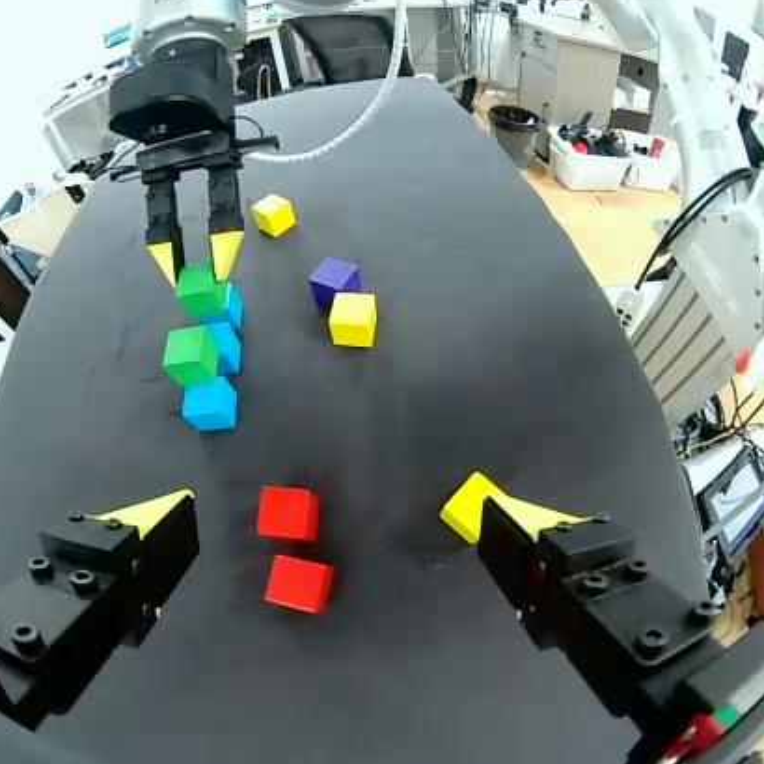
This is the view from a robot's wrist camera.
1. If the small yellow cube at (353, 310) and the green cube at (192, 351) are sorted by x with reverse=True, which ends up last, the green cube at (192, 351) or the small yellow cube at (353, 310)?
The green cube.
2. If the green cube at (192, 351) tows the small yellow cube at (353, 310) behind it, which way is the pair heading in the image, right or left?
Left.
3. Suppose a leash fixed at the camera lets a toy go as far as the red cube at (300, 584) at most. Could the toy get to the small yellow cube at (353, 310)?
No.
